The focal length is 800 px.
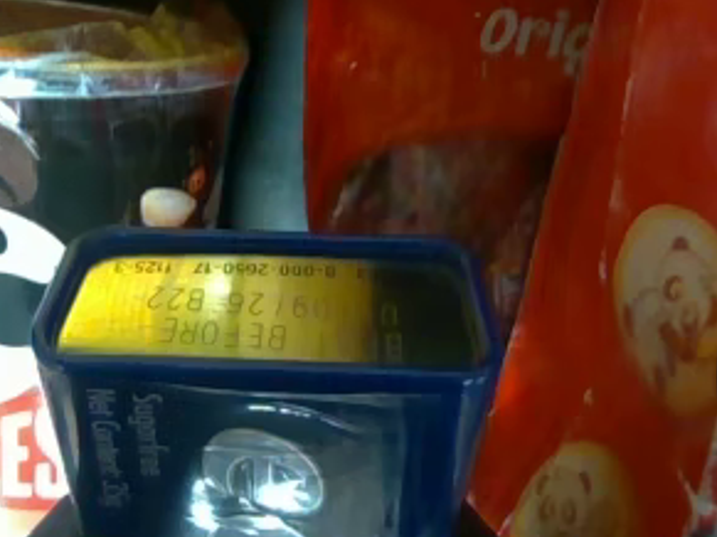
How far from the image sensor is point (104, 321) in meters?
0.067

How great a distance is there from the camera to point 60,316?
0.223 feet

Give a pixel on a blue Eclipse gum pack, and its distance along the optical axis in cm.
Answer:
(269,491), 6.9 cm

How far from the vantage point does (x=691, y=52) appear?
7.7 cm

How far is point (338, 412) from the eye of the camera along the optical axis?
0.064m

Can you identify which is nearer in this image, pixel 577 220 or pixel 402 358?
pixel 402 358

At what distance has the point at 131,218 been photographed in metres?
0.112

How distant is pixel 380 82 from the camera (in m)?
0.123

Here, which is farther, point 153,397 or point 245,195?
point 245,195

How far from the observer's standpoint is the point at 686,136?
7.8cm

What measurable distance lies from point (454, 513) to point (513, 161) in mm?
61

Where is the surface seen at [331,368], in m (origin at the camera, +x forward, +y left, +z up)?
(0.063, 0.002, -0.008)

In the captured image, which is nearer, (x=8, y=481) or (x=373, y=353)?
(x=373, y=353)

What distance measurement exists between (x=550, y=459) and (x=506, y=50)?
0.056 m

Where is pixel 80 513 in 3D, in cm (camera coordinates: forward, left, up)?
(7.2, 2.6, -2.3)

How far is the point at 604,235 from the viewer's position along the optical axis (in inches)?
3.54
